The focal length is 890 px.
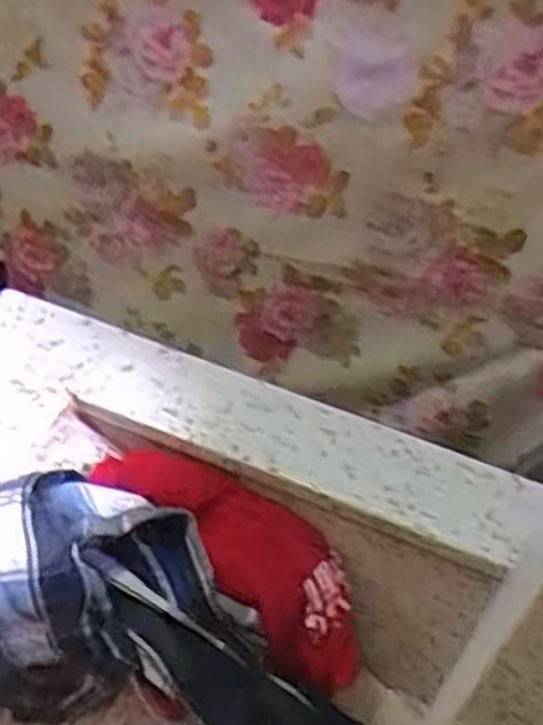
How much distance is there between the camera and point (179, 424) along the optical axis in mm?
588

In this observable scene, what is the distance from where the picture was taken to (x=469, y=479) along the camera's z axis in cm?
57.3

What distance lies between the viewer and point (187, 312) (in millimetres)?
797

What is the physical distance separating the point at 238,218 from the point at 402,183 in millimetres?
142

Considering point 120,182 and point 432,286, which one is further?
point 120,182

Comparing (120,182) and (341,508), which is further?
(120,182)

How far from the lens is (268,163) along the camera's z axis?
0.66m

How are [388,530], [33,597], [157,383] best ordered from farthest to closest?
[157,383]
[388,530]
[33,597]

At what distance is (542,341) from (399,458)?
0.531ft

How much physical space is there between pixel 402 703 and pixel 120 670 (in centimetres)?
24.3

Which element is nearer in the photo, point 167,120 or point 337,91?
point 337,91

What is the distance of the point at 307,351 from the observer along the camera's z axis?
2.512 ft

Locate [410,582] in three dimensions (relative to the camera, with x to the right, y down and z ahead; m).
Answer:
(0.091, 0.144, 0.578)

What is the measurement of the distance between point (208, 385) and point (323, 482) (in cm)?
10.9

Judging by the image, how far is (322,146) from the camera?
0.64 meters

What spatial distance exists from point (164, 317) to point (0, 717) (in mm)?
396

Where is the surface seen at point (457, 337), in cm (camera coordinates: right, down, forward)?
(14.5, -1.9, 69.2)

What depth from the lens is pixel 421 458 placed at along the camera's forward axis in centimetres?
58.8

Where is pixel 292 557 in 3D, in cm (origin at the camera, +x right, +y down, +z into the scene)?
(1.3, 12.6, 57.2)

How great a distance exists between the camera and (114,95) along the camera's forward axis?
69.6 cm

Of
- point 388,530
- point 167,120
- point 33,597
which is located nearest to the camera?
point 33,597

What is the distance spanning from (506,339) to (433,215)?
0.11 meters

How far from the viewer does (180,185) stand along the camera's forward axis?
0.71m
